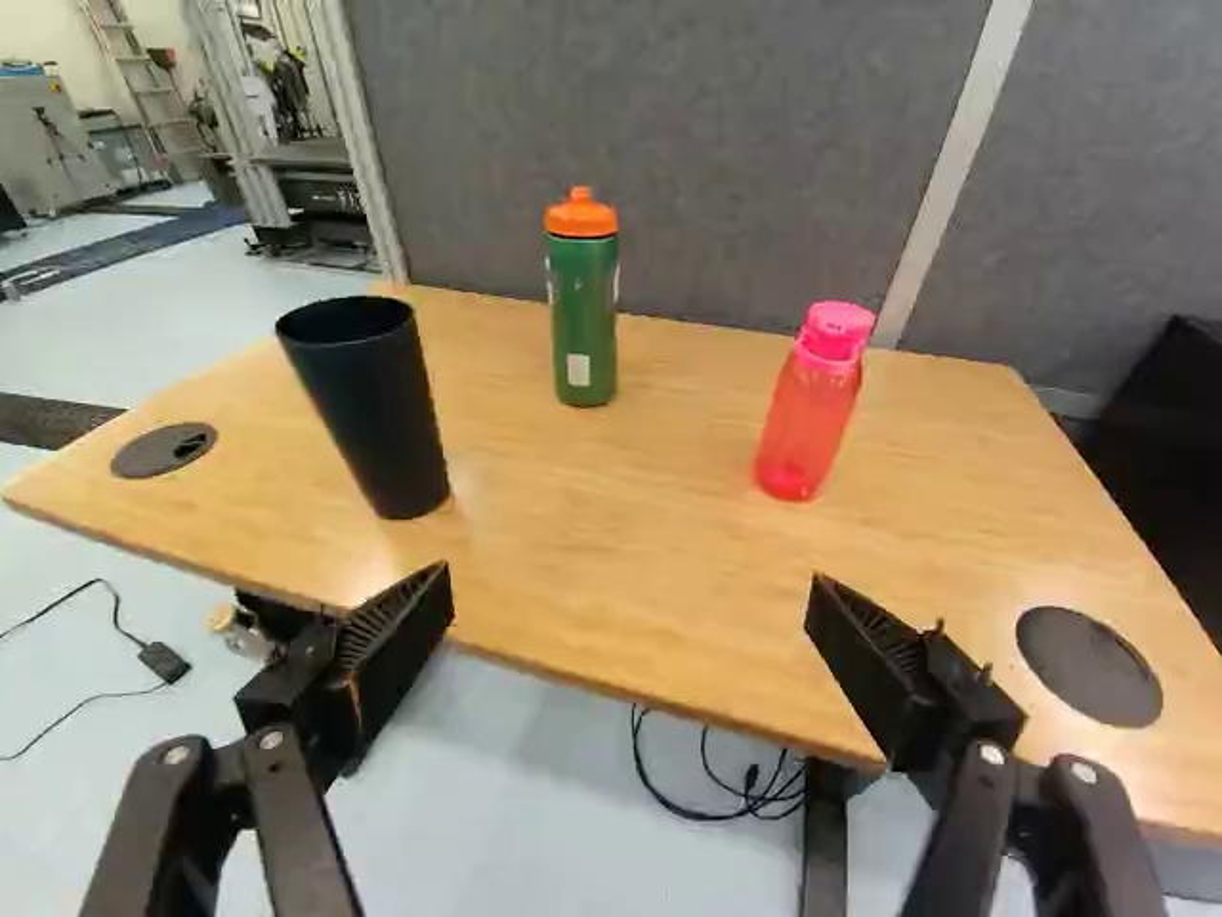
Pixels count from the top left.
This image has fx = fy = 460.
Tell me the distance from the viewpoint to the gray fabric partition at pixel [669, 134]. (in centimetres) Return JSON.
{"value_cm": 62.5}
is the tapered black cup at pixel [386, 423] over 5cm wide
Return JSON.
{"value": true}
how long is the tapered black cup at pixel [386, 423] actually, not in the image
(in centimetres) Return JSON.
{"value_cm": 18.4}
Does the orange cap at pixel [583, 214] measure wider than 11cm across? Return JSON.
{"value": false}
What's the grasp width for the ribless green bottle at pixel [583, 325] in centimetres? Return JSON.
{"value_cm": 7.1}
Do you know how wide the translucent pink bottle at pixel [806, 423] is in centimetres? Return JSON.
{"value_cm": 6.4}
